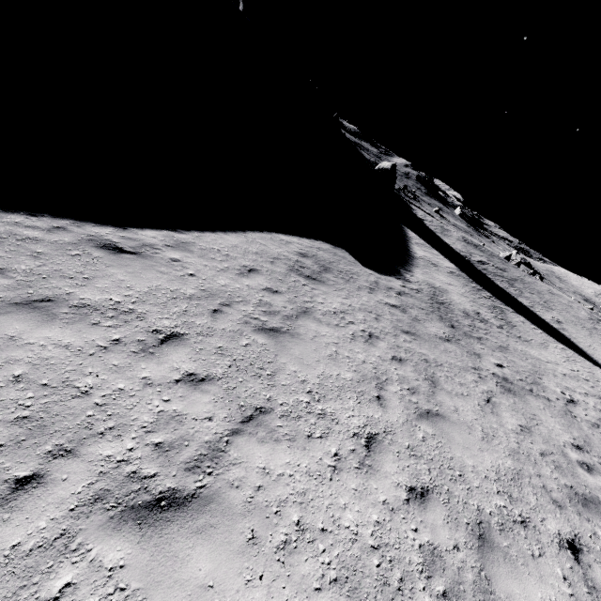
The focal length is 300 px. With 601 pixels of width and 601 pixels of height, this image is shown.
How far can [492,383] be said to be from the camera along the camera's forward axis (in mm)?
10438

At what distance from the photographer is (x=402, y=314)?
12.1 meters

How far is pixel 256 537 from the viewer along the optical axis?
3518 mm

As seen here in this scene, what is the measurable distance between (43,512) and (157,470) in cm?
107

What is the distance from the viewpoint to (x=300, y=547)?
3.61 meters

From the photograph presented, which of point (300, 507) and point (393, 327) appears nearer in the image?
point (300, 507)

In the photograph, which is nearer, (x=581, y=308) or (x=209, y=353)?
(x=209, y=353)

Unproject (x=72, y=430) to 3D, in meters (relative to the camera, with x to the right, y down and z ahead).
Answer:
(-2.82, 1.61, 3.73)

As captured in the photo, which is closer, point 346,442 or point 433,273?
point 346,442

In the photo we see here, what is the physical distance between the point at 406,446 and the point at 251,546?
3.50m

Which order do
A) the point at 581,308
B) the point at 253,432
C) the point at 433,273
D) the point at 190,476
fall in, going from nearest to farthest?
1. the point at 190,476
2. the point at 253,432
3. the point at 433,273
4. the point at 581,308

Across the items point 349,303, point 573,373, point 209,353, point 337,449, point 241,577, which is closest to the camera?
point 241,577

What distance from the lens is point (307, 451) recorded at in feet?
15.7

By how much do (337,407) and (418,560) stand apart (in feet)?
8.15

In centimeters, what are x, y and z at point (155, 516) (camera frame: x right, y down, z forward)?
(-160, 239, 332)

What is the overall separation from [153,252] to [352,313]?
6152 mm

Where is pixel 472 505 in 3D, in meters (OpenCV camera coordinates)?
(3.02, 3.60, 5.27)

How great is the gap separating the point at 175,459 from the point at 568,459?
401 inches

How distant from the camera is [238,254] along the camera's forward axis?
9750mm

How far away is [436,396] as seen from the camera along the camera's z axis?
25.8 ft

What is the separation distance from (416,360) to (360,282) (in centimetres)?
470

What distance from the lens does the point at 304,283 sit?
1023 centimetres

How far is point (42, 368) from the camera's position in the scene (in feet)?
13.8
